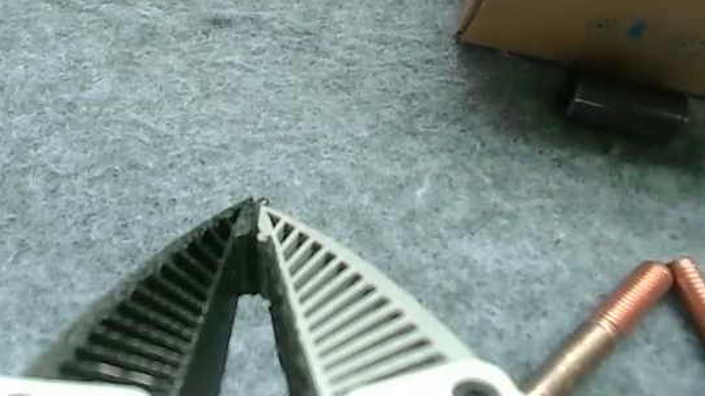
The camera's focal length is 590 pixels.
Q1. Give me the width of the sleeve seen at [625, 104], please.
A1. 0.6in.

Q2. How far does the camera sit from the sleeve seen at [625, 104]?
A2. 7.1in.

